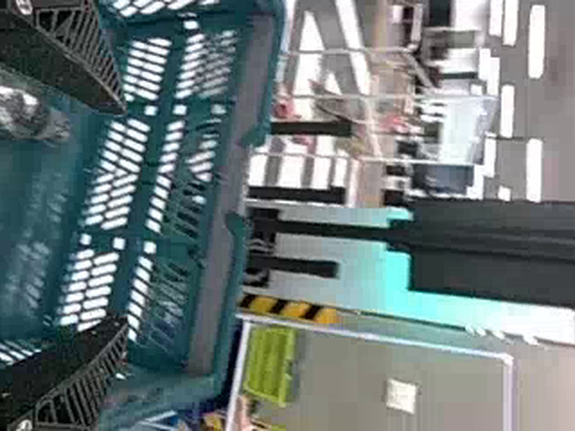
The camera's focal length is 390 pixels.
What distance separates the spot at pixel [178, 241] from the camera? 429 millimeters
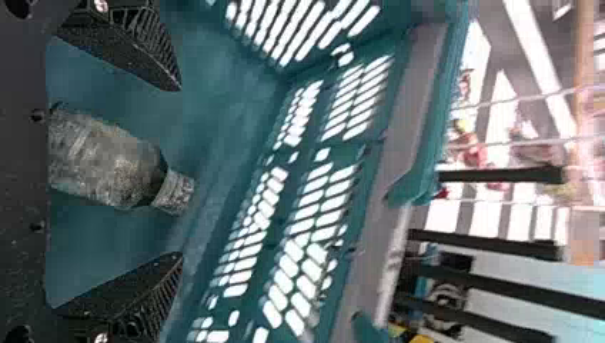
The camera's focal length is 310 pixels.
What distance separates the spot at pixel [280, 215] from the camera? 304 millimeters
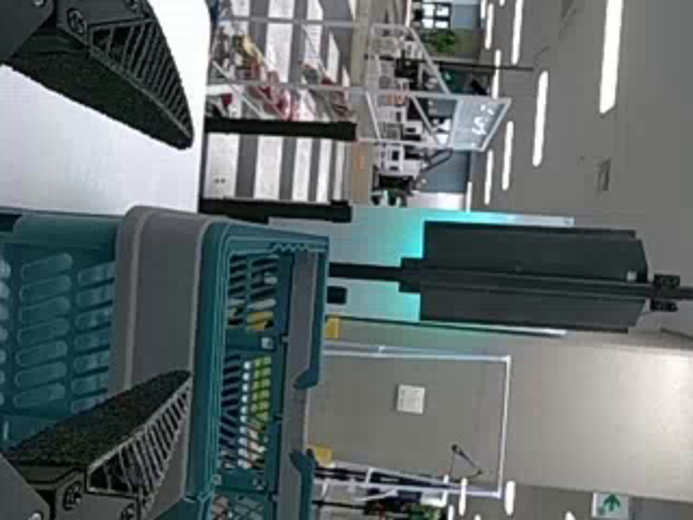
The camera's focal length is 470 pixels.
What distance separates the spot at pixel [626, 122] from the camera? 3483 millimeters
